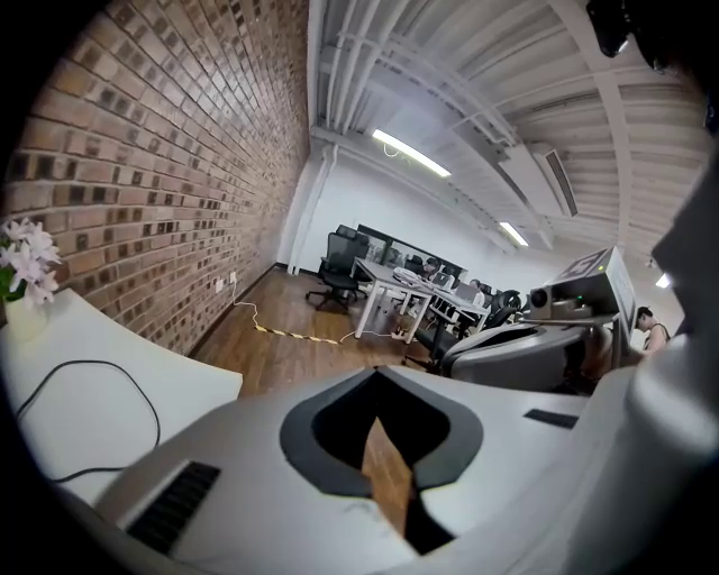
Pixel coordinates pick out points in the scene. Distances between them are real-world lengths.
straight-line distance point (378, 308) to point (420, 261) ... 4.4 ft
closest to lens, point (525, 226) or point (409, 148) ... point (409, 148)
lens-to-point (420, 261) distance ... 11.2 ft
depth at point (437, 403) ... 0.2 ft
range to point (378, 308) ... 9.8 ft
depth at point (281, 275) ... 8.9 ft
